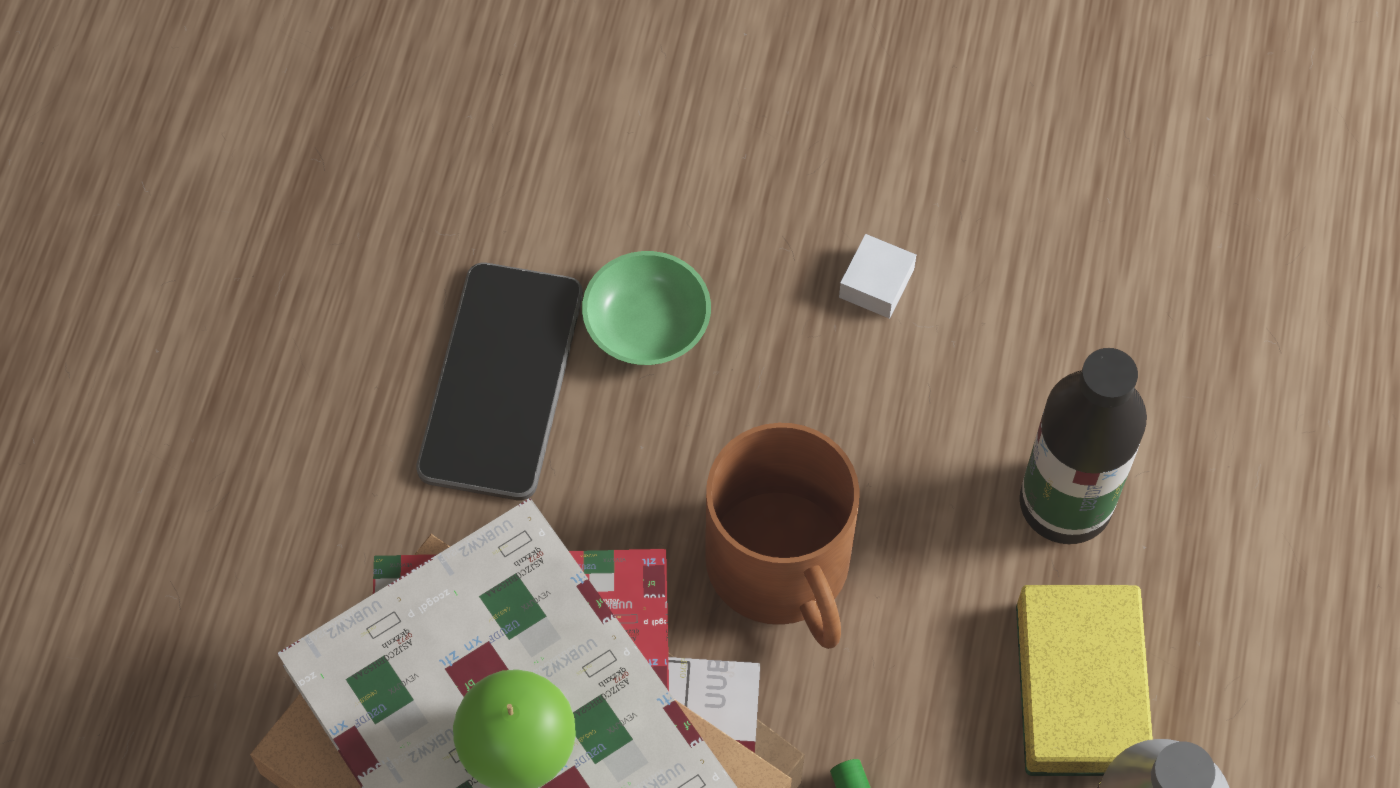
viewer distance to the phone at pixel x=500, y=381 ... 153 cm
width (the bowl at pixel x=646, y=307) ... 8 cm
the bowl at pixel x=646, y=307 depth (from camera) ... 156 cm
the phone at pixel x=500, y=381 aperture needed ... 7 cm
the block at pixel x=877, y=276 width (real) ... 4 cm
